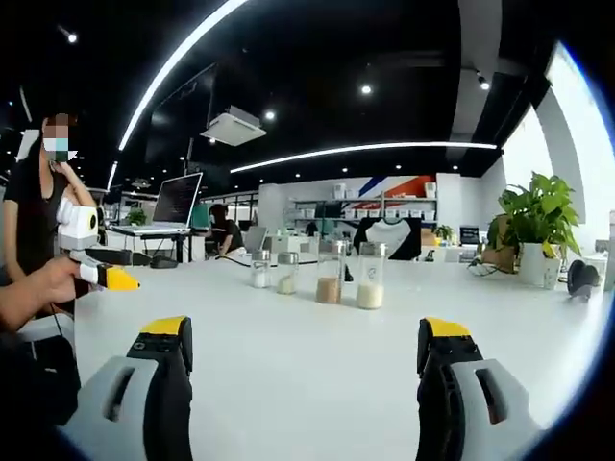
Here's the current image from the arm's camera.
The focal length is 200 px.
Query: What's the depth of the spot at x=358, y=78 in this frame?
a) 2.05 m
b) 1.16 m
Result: a
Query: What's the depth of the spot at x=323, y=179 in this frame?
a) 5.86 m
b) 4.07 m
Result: a
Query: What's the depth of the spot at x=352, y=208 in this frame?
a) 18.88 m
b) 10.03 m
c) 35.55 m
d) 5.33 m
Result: d
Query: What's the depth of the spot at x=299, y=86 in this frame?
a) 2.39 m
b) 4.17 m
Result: a
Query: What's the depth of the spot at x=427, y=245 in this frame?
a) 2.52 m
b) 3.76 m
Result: a
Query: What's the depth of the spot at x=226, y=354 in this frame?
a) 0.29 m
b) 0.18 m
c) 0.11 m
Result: b
